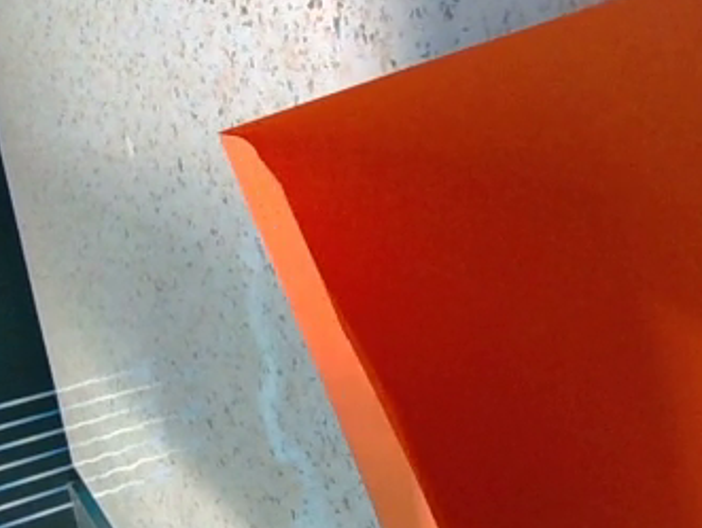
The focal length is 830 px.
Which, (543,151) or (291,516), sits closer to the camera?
(543,151)

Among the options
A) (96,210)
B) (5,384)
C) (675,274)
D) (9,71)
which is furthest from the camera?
(5,384)

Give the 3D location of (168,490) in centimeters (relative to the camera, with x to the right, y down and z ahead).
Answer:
(-9.3, 11.7, 43.1)

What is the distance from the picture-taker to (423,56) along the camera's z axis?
6.29 inches

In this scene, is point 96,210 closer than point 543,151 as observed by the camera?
No

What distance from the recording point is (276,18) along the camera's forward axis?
0.210 meters

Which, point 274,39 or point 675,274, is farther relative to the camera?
point 274,39

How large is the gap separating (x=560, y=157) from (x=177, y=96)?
0.191 meters

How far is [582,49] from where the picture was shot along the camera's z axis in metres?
0.112

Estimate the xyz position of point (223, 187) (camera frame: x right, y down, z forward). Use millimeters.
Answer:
(-38, -23, 266)

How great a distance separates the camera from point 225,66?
0.797ft

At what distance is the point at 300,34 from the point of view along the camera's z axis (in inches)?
7.91

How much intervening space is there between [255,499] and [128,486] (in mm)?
243

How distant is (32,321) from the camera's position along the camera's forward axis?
733 mm

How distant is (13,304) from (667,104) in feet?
2.289

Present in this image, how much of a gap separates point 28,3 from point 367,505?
33.8 cm

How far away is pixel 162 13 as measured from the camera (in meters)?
0.280

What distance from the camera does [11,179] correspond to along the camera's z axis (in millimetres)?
634

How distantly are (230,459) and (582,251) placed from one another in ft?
0.765

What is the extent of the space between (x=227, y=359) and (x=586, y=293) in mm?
198

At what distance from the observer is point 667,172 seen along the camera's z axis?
0.356 ft

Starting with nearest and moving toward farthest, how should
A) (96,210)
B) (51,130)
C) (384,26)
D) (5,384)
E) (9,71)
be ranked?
1. (384,26)
2. (96,210)
3. (51,130)
4. (9,71)
5. (5,384)

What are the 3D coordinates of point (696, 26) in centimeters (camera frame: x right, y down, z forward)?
(4.3, -3.0, 10.2)
